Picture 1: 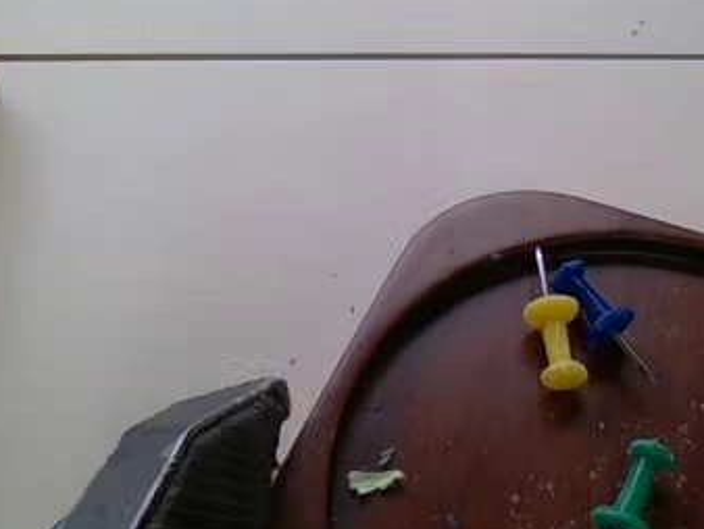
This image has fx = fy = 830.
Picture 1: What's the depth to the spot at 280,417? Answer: 106 millimeters
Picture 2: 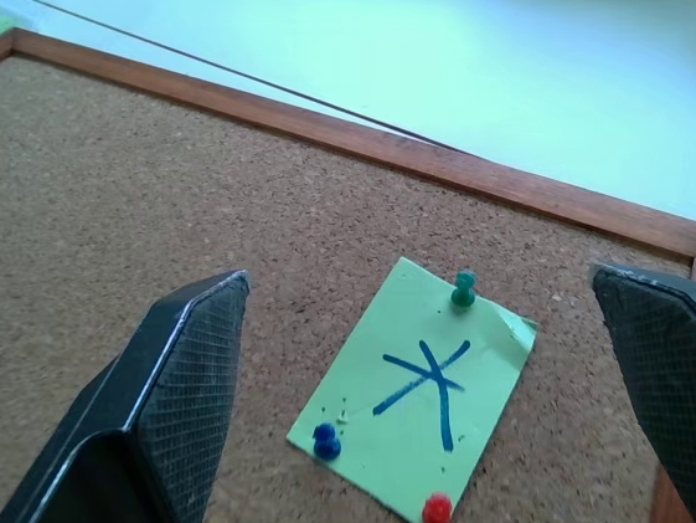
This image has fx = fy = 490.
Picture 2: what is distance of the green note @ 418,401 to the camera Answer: 149 millimeters
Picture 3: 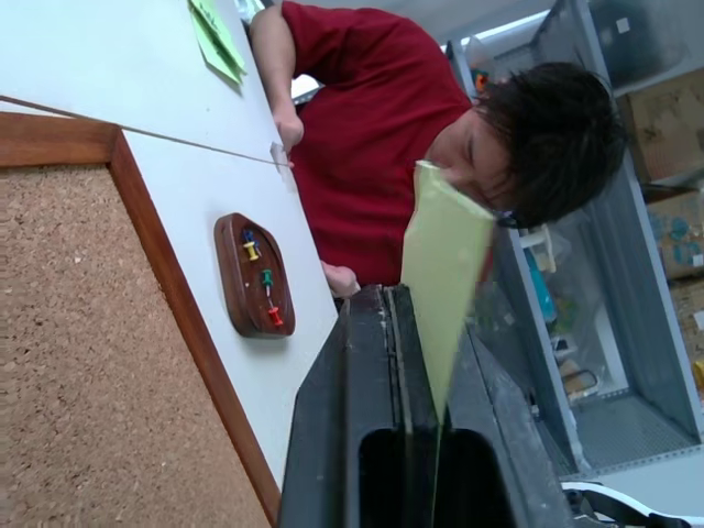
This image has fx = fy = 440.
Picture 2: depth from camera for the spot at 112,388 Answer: 62 millimeters
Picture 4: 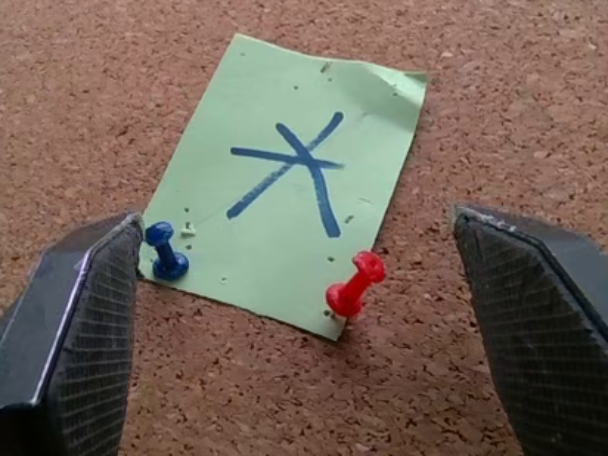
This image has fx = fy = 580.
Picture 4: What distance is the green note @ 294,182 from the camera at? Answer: 133 millimeters
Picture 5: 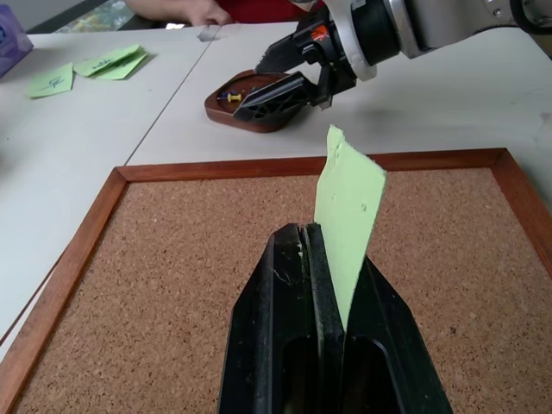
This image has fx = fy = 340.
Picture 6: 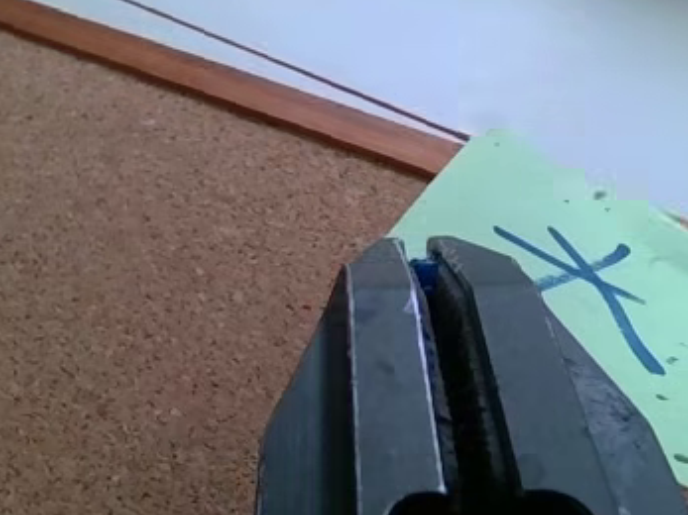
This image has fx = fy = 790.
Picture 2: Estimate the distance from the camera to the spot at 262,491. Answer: 137 millimeters
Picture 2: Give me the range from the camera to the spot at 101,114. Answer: 242 millimeters
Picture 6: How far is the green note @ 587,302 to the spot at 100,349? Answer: 114 millimeters
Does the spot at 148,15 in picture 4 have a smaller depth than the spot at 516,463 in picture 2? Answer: nope
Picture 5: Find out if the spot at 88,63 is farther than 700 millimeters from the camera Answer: nope
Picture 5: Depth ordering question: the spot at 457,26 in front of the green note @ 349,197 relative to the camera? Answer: nope
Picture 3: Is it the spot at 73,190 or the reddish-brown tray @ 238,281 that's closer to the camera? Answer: the spot at 73,190
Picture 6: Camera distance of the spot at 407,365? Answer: 70 millimeters
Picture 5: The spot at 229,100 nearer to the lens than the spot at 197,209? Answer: nope
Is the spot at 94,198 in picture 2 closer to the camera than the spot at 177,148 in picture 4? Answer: nope
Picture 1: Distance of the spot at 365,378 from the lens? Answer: 115 millimeters
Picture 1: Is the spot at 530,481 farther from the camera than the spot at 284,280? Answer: nope
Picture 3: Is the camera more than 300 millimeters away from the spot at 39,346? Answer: nope
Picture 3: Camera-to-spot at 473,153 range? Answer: 649 millimeters
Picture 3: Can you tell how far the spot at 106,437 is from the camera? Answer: 147 millimeters
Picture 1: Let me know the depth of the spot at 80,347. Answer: 125 millimeters
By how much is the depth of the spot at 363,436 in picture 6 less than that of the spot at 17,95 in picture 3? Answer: 85 millimeters
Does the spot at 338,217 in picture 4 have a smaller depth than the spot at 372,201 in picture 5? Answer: nope
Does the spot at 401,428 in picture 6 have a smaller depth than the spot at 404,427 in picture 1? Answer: yep
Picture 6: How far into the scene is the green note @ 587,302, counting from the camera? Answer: 185 millimeters
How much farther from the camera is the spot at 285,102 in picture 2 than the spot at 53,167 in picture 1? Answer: 84 millimeters
